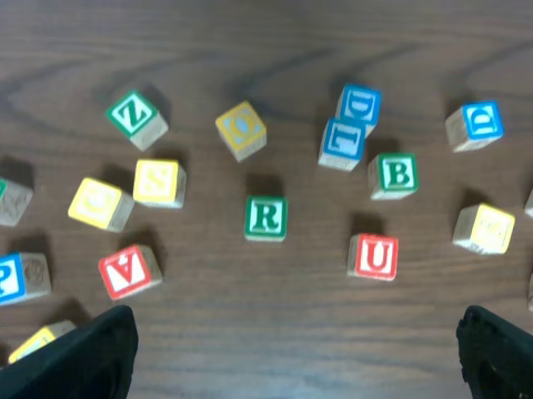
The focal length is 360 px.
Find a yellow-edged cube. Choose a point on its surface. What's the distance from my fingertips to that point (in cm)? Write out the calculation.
Where the fingertips would meet: at (291, 327), depth ≈ 9.5 cm
Yellow-edged cube: at (100, 206), depth ≈ 25.6 cm
Ahead = object depth − fingertip depth = 25.6 − 9.5 = 16.1 cm
Right of the fingertips ≈ -13.8 cm
Down from the fingertips ≈ -2.9 cm
Distance = √(ahead² + right² + down²) = √(16.1² + (-13.8)² + (-2.9)²) = 21.4 cm
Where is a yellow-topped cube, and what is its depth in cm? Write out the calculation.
Location: (239, 123)
Edges: (230, 111), (256, 151)
Size in the image = √((256 − 230)² + (151 − 111)²) = 48 px
Physical size ≈ 3.7 cm
Distance = focal length × physical size / size in the image = 360 × 3.7 / 48 = 27.8 cm
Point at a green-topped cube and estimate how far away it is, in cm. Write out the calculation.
Location: (265, 211)
Edges: (264, 241), (267, 197)
Size in the image = √((267 − 264)² + (241 − 197)²) = 44 px
Physical size ≈ 3.2 cm
Distance = focal length × physical size / size in the image = 360 × 3.2 / 44 = 26.2 cm
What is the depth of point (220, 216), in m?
0.291
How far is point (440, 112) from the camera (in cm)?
32.1
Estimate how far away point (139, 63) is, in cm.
30.8
